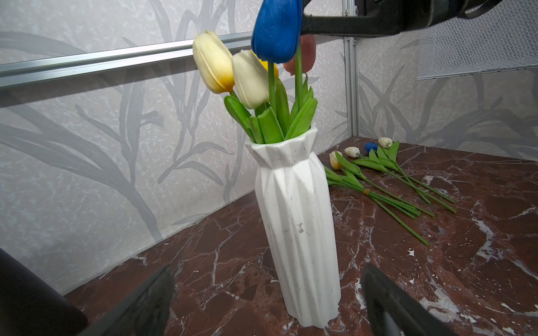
- If the image were rotated 180 degrees, which side of the black vase seen at [53, 315] would the white ribbed ceramic vase seen at [292, 189] be on, left or right?
[A] left
[B] right
- A
- Looking from the camera, should the label 'the white ribbed ceramic vase seen at [292, 189] is on the right of the black vase seen at [53, 315]' be rejected?
[A] no
[B] yes
- A
